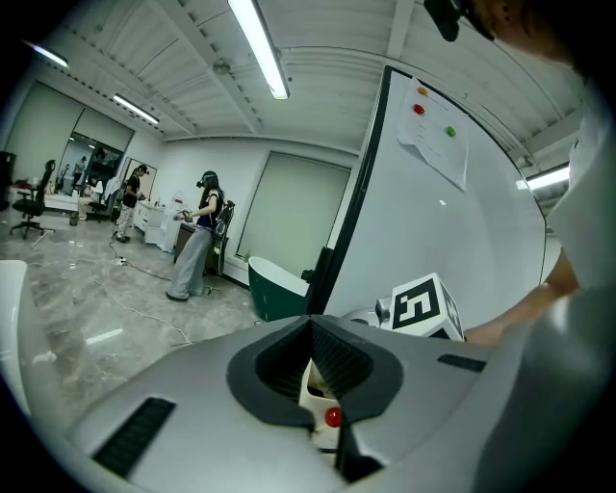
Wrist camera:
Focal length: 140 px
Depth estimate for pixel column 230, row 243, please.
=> Looks like 2.5 metres.
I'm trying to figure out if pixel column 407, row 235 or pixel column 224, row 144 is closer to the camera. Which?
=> Pixel column 407, row 235, by the look of it.
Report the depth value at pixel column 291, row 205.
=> Looks like 2.4 metres.
